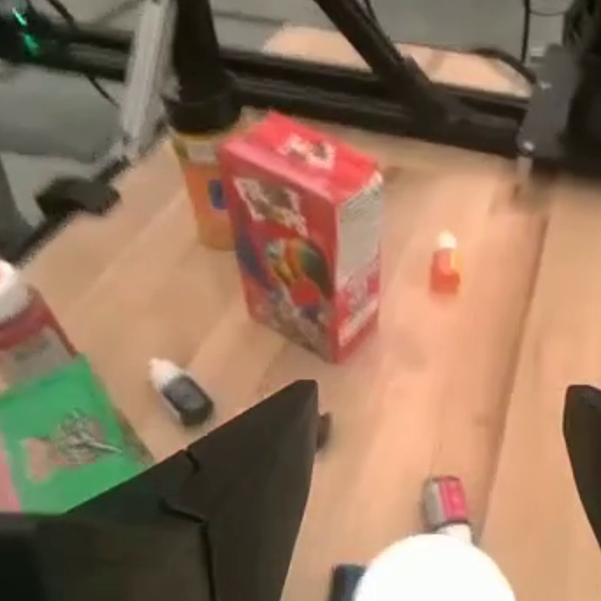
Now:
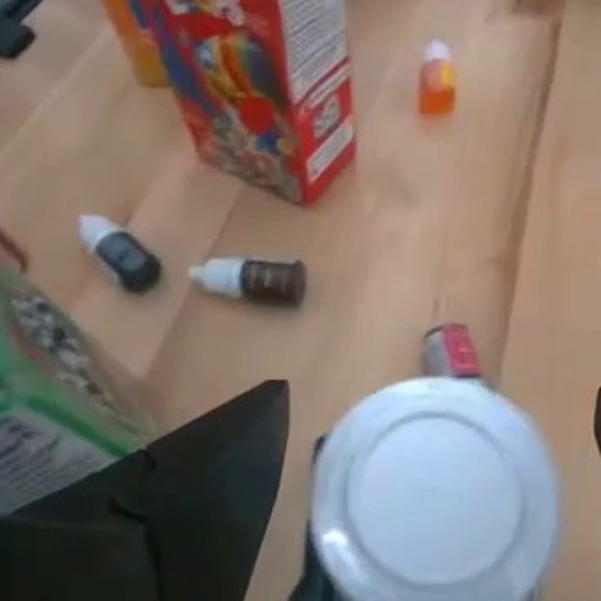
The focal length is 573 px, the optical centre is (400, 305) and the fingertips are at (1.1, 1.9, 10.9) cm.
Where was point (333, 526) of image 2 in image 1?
out of view
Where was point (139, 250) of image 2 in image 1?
[199, 394]
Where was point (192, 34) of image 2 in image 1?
[265, 234]
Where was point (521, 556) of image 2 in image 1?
out of view
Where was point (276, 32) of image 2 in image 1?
[331, 245]
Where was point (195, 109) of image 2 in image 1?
[254, 281]
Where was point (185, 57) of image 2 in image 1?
[255, 248]
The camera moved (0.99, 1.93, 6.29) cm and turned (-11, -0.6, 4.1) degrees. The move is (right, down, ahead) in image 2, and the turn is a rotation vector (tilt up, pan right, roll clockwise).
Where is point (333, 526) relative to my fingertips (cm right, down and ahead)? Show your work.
Match in image 1: out of view, so can't triangulate
Estimated depth ≈ 9.8 cm
Right of the camera = (x - centre x) · depth / focal length = (333 - 400) · 9.8 / 573 = -1.1 cm
Down from the camera = (y - centre y) · depth / focal length = (526 - 305) · 9.8 / 573 = 3.8 cm
From the fingertips = (right, down, depth) - fingertips = (-1.1, 3.8, 9.8) - (1.1, 1.9, 10.9) = (-2.2, 1.9, -1.1) cm
Would closing now pinch that exact spot? maybe
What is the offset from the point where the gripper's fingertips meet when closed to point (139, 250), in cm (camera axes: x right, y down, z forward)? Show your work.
Match in image 1: (199, 394)
Lens distortion: small
Without the rotation = (199, 394) rotated by (11, 0.6, -4.1) degrees = (211, 297)
Disparity in x = 211 - 139 = 72 px
Pixels from centre = 211 - 400 = -189 px
Depth = (focal length · move right - pixels from centre · move ahead) / disparity = (573 · 0.99 - (-189) · 6.29) / 72 = (567.27 - (-1188.81)) / 72 = 1756.08 / 72 = 24.4 cm
Right of the camera = (x - centre x) · depth / focal length = (139 - 400) · 24.4 / 573 = -11.1 cm
Down from the camera = (y - centre y) · depth / focal length = (250 - 305) · 24.4 / 573 = -2.3 cm
From the fingertips = (right, down, depth) - fingertips = (-11.1, -2.3, 24.4) - (1.1, 1.9, 10.9) = (-12.2, -4.2, 13.5) cm
Would closing now pinch that exact spot? no
